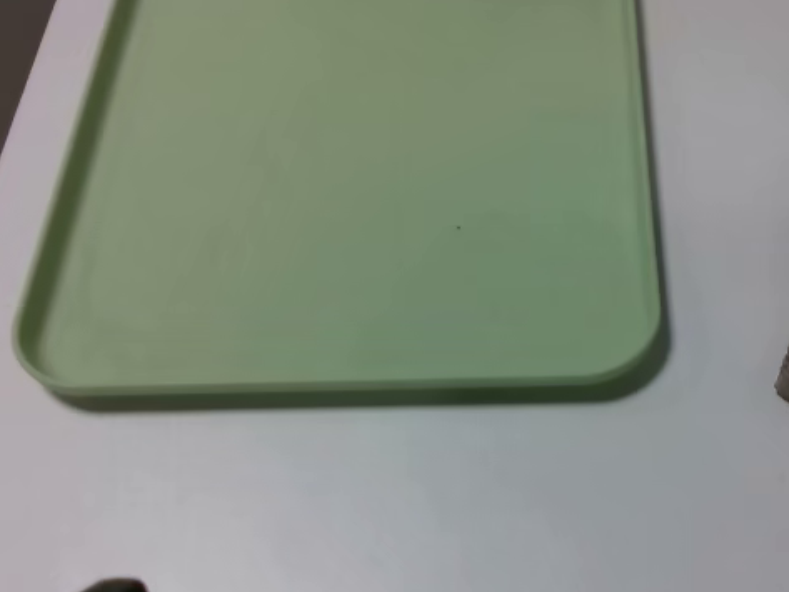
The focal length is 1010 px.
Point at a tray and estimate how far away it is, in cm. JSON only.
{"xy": [332, 190], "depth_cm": 46.2}
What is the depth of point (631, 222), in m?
0.45
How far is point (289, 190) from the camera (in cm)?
46.2
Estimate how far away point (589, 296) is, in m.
0.43
